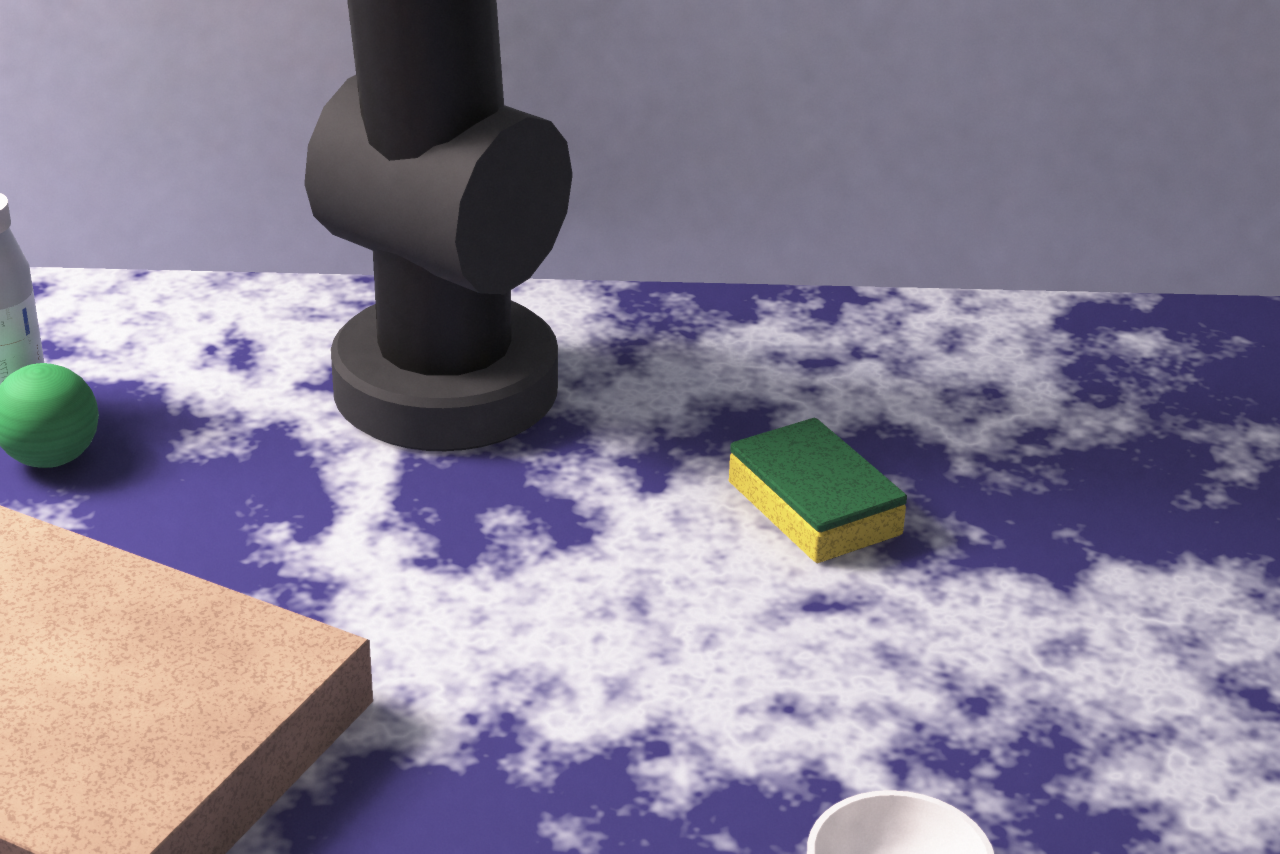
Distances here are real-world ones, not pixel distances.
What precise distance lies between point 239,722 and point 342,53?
489 millimetres

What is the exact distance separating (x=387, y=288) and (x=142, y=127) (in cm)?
23.5

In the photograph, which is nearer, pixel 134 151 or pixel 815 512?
pixel 815 512

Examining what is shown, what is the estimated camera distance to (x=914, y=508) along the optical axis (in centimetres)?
113.7

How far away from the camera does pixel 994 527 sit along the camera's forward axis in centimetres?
112.4

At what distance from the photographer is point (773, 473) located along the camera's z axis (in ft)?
3.657

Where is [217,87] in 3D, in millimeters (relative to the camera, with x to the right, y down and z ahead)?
(-255, -205, 1271)

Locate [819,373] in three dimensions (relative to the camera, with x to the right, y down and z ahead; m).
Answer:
(0.107, -0.032, 1.252)

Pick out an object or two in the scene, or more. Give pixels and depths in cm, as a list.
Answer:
- sponge (817, 489): 110.3 cm

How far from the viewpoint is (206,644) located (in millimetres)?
965

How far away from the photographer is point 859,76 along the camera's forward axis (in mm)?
1265

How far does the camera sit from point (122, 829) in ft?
2.831

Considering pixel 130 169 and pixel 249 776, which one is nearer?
pixel 249 776

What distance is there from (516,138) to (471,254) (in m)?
0.065

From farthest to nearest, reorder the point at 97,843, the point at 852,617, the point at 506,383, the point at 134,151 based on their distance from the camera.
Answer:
the point at 134,151 > the point at 506,383 > the point at 852,617 > the point at 97,843

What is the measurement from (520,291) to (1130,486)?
0.402 m

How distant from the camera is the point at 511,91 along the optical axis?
127.1cm

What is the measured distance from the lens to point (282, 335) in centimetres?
127.5
